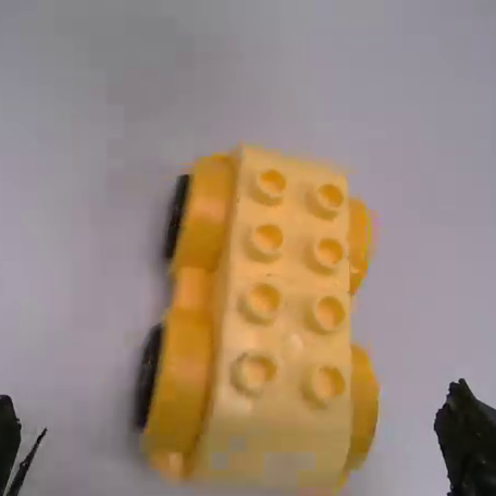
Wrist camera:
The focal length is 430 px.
I'm trying to aim at the taxi near [282, 315] — tell me the sideways and up/down shift. A rough figure will do. -> right by 1 cm / up by 2 cm
